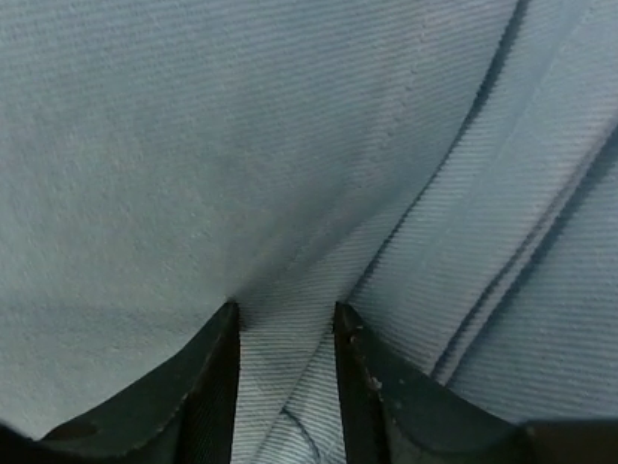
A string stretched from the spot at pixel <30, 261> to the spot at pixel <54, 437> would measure 2.4 inches.
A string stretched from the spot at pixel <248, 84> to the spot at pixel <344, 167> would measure 1.2 inches.
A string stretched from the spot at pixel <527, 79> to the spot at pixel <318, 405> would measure 3.8 inches.
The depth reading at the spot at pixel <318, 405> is 6.2 inches.
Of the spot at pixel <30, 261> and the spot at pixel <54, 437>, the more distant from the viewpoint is the spot at pixel <30, 261>.
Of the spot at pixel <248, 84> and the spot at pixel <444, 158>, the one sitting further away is the spot at pixel <444, 158>.
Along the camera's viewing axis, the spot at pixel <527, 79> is 5.2 inches out.
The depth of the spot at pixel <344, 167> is 5.3 inches.
